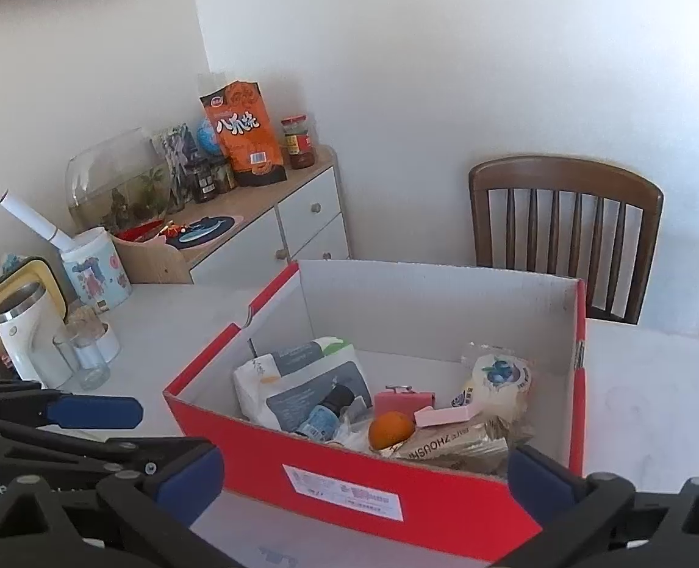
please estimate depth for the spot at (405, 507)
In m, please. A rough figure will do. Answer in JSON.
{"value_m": 0.25}
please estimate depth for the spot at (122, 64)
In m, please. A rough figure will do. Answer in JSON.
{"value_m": 0.91}
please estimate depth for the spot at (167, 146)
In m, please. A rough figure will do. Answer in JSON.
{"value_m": 1.06}
